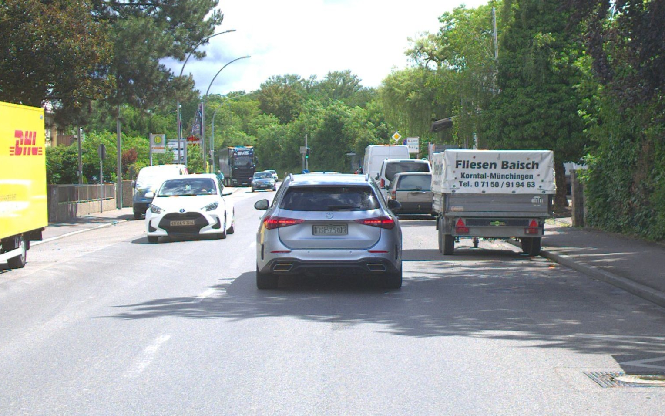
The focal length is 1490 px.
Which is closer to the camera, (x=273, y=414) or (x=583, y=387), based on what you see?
(x=273, y=414)

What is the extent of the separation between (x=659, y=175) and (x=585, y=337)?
13717 millimetres

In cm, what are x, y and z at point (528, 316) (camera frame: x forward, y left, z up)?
(1547, -203, -112)

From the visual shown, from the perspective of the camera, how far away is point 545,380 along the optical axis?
423 inches

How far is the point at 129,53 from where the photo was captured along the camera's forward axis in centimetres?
4488

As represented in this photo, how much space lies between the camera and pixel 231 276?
68.1 ft

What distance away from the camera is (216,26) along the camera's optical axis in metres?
49.4

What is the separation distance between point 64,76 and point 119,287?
79.5 feet

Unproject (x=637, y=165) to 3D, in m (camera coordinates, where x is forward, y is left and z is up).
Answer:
(28.34, -5.81, 0.80)

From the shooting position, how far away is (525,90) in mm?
42872

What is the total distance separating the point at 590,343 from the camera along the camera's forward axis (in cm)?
1312

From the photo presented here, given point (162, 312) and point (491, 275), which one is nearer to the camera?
point (162, 312)

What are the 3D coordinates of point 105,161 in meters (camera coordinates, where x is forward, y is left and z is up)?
(75.93, 11.51, 2.36)

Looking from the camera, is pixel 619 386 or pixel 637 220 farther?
pixel 637 220

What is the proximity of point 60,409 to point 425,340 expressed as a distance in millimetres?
4892

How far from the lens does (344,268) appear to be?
56.6 ft

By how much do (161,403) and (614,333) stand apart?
18.8 ft

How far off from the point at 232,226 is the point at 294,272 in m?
16.0

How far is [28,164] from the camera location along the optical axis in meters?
24.8

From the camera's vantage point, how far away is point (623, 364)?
1169 cm

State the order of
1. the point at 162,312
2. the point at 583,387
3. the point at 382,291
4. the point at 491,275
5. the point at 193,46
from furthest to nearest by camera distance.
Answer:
the point at 193,46, the point at 491,275, the point at 382,291, the point at 162,312, the point at 583,387

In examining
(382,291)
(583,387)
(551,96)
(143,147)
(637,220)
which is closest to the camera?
(583,387)

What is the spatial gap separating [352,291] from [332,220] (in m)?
1.46
